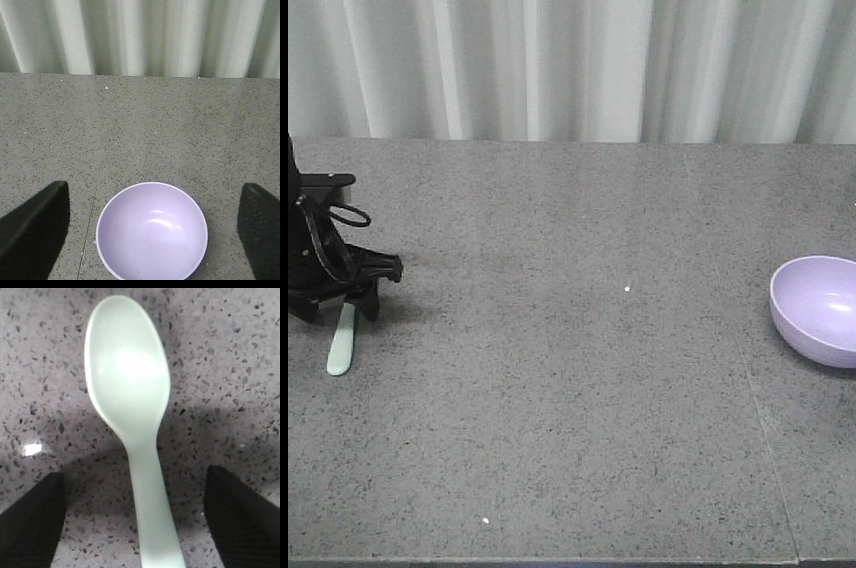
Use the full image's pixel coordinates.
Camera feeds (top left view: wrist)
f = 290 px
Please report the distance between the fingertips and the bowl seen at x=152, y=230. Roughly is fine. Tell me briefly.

That's about 30 cm.

